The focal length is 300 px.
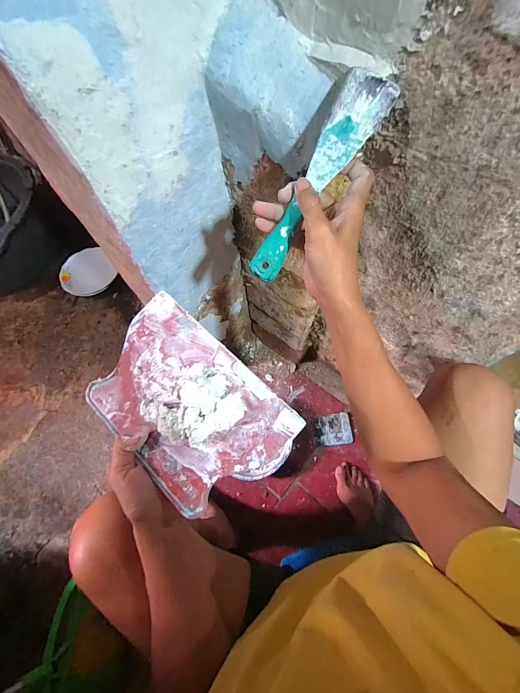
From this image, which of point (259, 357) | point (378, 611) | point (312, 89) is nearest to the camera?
point (378, 611)

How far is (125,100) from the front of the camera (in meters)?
0.268

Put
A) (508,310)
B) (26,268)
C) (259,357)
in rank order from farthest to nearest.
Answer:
(26,268) → (259,357) → (508,310)

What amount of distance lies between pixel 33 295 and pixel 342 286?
1190 mm

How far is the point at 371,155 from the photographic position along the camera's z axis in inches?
12.75

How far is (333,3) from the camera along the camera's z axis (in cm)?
25.0

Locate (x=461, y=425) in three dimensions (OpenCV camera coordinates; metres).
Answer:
(0.276, 0.109, 0.405)

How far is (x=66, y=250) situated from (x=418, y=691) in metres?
1.394

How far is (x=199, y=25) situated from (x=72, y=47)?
0.436 ft

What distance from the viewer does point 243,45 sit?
29.0cm

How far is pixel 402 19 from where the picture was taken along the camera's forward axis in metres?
0.230

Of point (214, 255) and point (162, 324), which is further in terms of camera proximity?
point (214, 255)

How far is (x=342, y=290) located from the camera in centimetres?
27.0

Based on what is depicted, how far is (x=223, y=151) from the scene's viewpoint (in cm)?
38.8

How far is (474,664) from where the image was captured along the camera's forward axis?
17.0 centimetres

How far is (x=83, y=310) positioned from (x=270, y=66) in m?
0.966

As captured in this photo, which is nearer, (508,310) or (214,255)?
(508,310)

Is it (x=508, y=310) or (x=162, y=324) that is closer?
(x=162, y=324)

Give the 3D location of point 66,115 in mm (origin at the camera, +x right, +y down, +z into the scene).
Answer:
(-159, -189, 243)

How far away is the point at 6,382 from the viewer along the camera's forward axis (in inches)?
35.72

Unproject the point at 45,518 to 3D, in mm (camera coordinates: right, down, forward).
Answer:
(-517, 416, 713)

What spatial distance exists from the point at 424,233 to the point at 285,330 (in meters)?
0.413

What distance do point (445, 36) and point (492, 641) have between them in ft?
1.342
